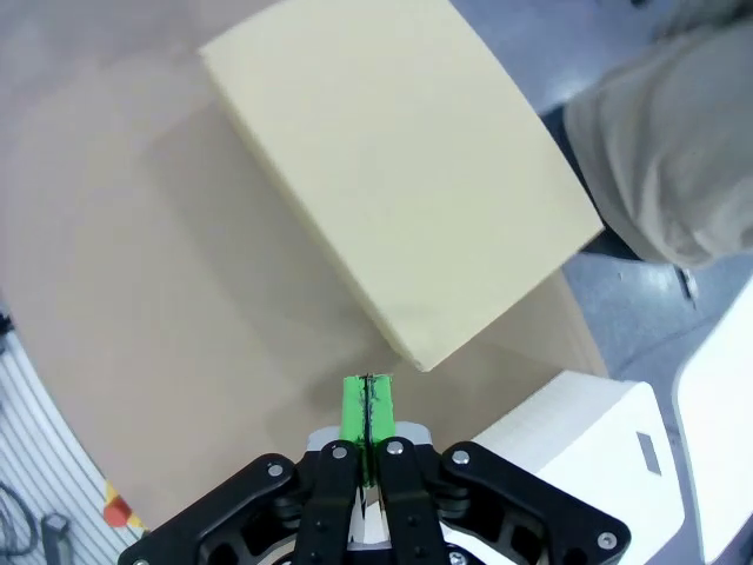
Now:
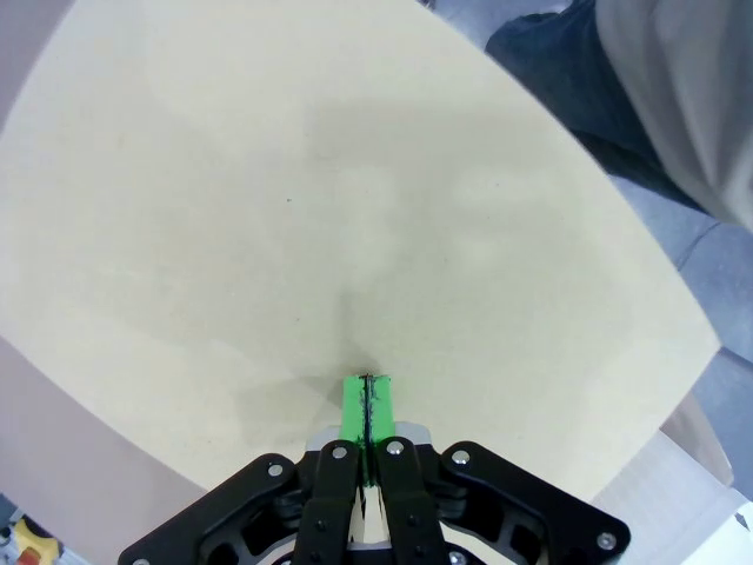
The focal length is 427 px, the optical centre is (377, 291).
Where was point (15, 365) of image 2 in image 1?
[118, 167]
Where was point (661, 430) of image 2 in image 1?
[570, 369]
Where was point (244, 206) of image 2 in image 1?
[384, 70]
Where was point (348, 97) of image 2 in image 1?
[432, 53]
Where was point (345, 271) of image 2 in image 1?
[415, 105]
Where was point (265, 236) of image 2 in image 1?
[389, 82]
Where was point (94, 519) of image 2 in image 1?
[96, 322]
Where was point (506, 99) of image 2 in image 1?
[489, 71]
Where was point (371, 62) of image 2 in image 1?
[443, 46]
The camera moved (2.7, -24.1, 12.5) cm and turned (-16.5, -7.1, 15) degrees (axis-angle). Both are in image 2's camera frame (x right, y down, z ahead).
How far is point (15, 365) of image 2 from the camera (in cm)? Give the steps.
Match in image 1: (118, 167)
Lens distortion: too large to triangulate
Depth by eye ≈ 26.5 cm
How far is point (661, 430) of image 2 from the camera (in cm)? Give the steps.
Match in image 1: (570, 369)
Lens distortion: too large to triangulate
Depth by eye ≈ 32.3 cm
